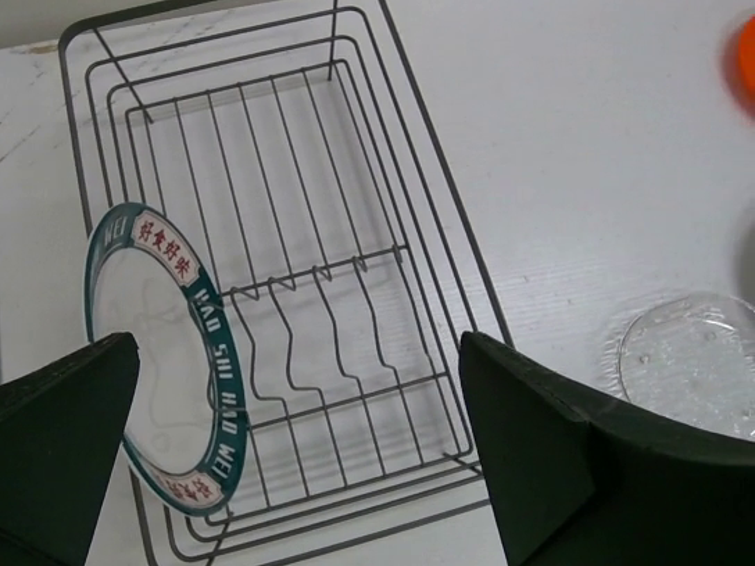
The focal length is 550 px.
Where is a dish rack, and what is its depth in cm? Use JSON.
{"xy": [260, 114], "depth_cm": 50.6}
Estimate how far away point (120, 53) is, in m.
0.521
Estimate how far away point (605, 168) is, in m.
0.496
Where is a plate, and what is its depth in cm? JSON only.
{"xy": [186, 412], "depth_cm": 38.5}
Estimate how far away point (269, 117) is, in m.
0.505
